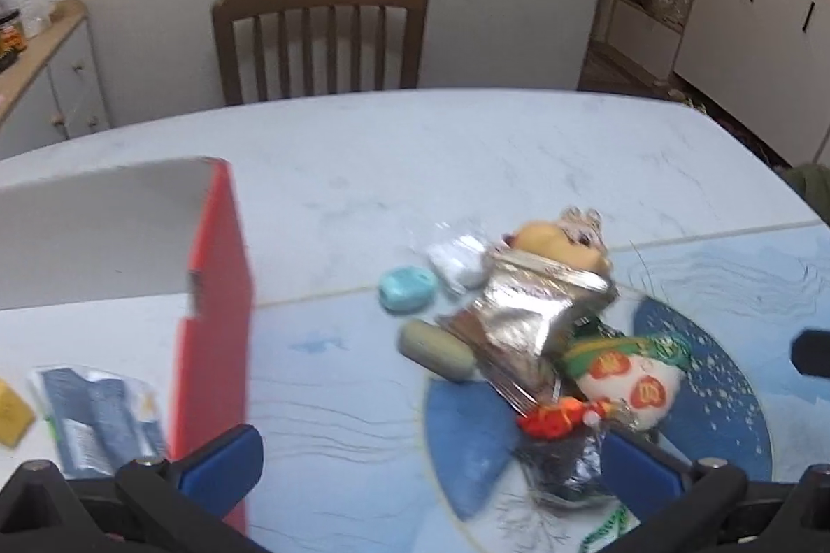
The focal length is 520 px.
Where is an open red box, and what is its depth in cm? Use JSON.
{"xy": [216, 322], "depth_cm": 23.9}
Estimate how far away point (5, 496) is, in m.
0.07
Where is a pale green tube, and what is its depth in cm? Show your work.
Location: (436, 361)
Opposite edges: (400, 328), (478, 374)
Span in the image = √((478 − 400)² + (374 − 328)²) = 91 px
Physical span ≈ 5.5 cm
Distance from the camera = focal length × physical span ÷ span in the image = 520 × 5.5 ÷ 91 = 31.4 cm
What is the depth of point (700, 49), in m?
2.13
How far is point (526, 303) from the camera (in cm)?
30.7
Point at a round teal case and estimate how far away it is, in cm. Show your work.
Location: (407, 289)
Opposite edges: (377, 291), (438, 291)
Span in the image = 438 − 377 = 61 px
Physical span ≈ 4.0 cm
Distance from the camera = focal length × physical span ÷ span in the image = 520 × 4.0 ÷ 61 = 34.1 cm
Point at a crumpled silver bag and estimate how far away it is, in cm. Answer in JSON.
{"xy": [531, 308], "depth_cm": 30.5}
